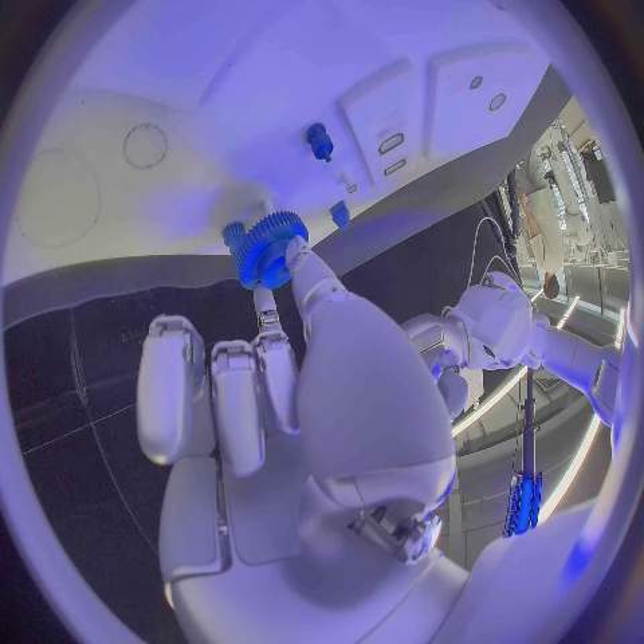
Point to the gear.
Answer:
[269,250]

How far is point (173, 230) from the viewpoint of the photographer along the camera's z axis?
0.362 ft

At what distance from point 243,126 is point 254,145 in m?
0.015

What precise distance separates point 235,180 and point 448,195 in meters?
0.401

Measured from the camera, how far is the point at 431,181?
0.695 ft

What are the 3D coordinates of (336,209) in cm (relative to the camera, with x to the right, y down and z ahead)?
(2.4, -10.5, 19.8)

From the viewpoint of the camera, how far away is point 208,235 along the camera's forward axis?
0.472ft

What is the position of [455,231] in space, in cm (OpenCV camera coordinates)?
(49.1, -25.3, 49.4)

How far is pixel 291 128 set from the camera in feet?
0.285

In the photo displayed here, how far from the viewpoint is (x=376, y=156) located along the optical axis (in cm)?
12.7

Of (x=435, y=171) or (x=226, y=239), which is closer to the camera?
(x=226, y=239)

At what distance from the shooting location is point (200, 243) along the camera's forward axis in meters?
0.147

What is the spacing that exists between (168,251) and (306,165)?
136 millimetres

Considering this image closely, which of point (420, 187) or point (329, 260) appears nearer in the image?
point (420, 187)

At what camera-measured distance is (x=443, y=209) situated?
1.213 ft

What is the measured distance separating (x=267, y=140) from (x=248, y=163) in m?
0.018

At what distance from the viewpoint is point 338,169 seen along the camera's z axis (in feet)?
0.467

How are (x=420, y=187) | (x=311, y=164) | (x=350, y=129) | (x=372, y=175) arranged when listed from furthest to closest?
(x=420, y=187) → (x=372, y=175) → (x=311, y=164) → (x=350, y=129)
